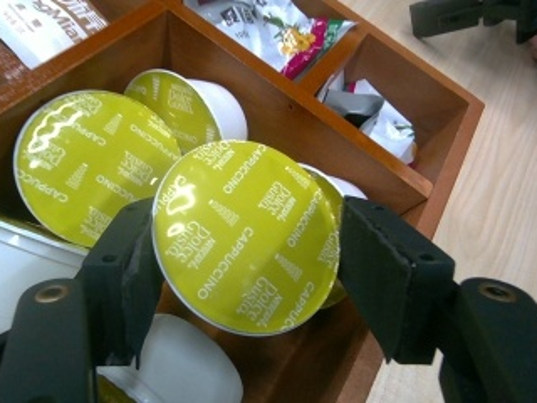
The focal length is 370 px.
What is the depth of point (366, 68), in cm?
17.0
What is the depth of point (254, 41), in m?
0.16
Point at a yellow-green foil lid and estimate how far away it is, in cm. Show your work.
Position in the image: (96, 151)
Edge pixels: (29, 206), (149, 109)
Apparent span = sqrt((149 - 29)**2 + (206 - 109)**2) = 154 px
Real span ~ 5.1 cm
Depth = focal length * real span / apparent span = 370 * 5.1 / 154 = 12.3 cm
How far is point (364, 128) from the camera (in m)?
0.15
